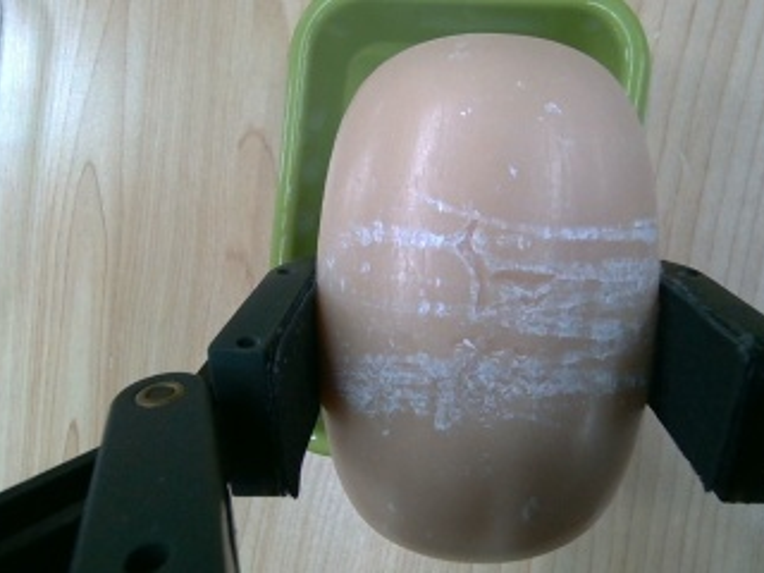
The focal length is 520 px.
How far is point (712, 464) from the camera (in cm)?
7.4
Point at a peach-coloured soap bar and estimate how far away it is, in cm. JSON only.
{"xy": [485, 297], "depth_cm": 7.5}
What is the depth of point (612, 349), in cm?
8.0
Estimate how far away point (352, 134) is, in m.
0.081
